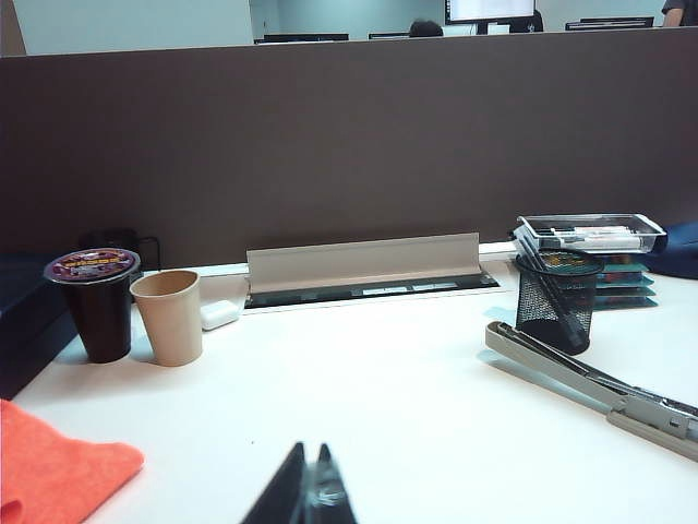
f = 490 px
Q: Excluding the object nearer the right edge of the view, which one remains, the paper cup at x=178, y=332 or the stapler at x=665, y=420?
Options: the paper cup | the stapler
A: the paper cup
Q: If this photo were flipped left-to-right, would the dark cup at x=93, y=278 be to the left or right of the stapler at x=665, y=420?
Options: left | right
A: right
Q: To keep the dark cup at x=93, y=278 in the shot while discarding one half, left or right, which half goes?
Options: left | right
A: right
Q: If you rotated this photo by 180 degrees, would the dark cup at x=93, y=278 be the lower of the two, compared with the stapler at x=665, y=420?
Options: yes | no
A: yes
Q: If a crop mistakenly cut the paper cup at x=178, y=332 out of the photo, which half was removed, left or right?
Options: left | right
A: left
